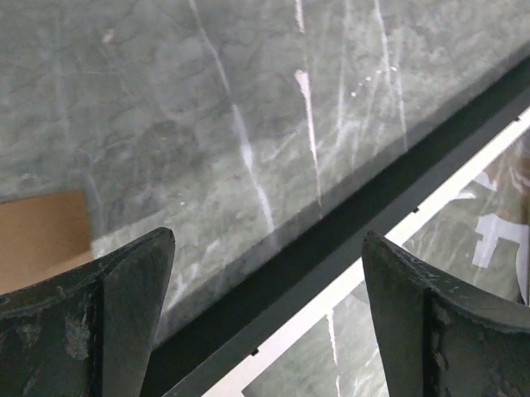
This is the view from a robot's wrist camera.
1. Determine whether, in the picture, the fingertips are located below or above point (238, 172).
below
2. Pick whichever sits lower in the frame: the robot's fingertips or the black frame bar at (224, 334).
the black frame bar at (224, 334)
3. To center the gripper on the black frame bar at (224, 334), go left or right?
left
